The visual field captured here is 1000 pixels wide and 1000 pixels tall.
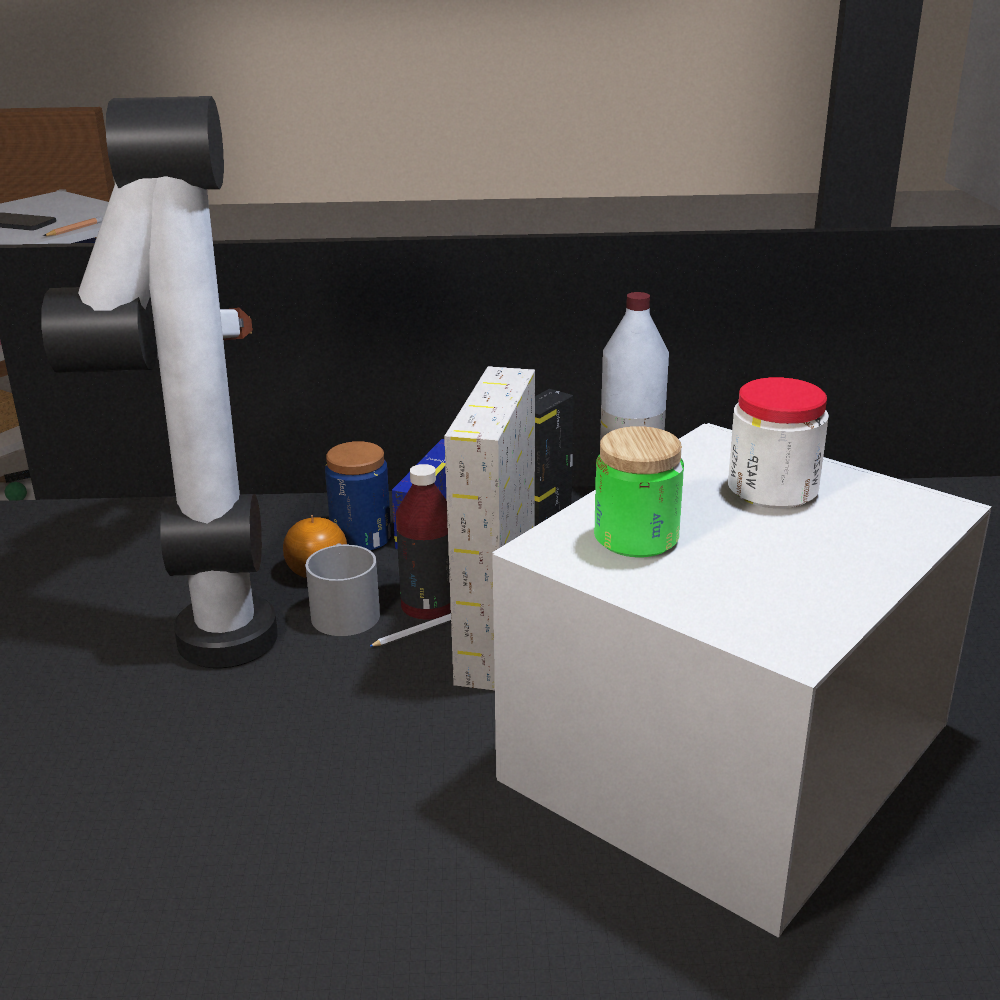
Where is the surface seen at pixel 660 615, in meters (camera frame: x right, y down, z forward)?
(0.131, 0.095, 0.968)

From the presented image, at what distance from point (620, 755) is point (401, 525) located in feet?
1.49

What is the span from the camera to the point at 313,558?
1.42m

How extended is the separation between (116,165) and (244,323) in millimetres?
330

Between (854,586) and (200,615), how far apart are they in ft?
2.40

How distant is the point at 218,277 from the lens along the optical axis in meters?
1.91

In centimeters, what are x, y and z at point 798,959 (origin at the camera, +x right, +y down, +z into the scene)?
(24.8, 38.1, 98.1)

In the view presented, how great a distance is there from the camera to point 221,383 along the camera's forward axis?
125.6cm

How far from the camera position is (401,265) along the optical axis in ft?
6.27

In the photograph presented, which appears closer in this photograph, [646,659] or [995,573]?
[646,659]

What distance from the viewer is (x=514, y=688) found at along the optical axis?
1.11 m

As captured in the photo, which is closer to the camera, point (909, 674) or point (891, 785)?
point (891, 785)

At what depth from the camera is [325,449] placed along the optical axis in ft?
6.76

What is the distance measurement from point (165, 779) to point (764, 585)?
624mm

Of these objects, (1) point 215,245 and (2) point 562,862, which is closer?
(2) point 562,862

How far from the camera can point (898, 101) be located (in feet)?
8.99

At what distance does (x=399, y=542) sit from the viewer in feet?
4.61
